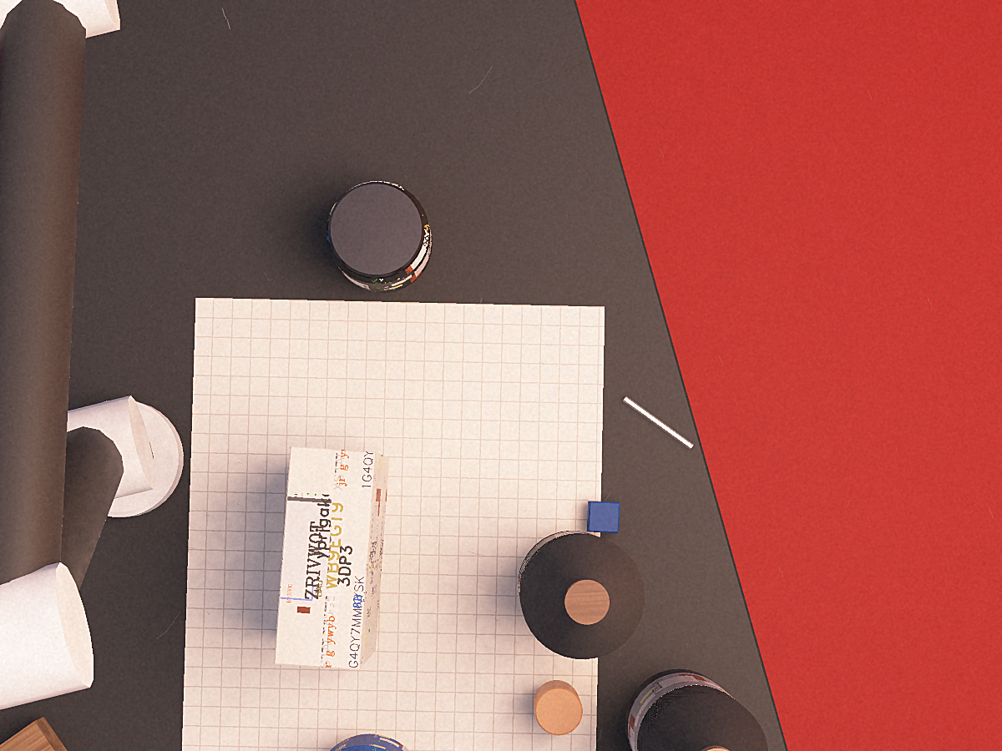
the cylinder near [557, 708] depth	168 cm.
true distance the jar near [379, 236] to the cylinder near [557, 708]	39 cm.
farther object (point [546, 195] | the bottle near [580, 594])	Point [546, 195].
